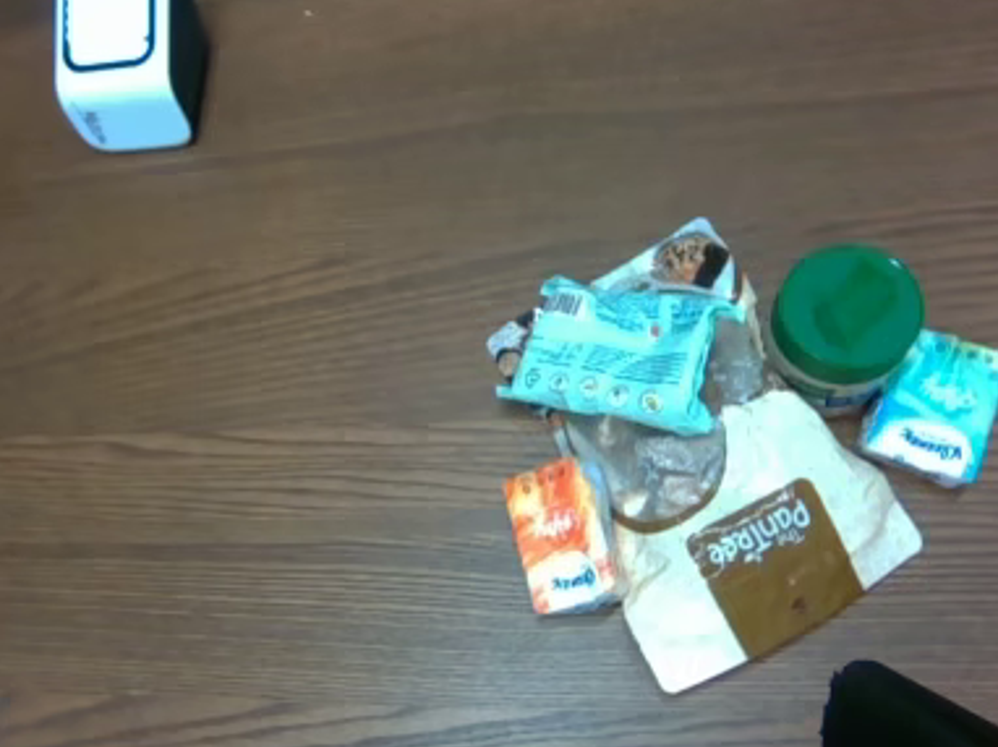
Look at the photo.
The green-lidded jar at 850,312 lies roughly 14.7 inches from the fingertips.
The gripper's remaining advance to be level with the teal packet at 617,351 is 13.8 inches.
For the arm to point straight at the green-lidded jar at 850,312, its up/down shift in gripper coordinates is 2.4 inches down.
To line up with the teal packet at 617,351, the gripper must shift right.
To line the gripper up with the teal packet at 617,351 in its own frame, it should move 4.0 inches right and 3.8 inches down.
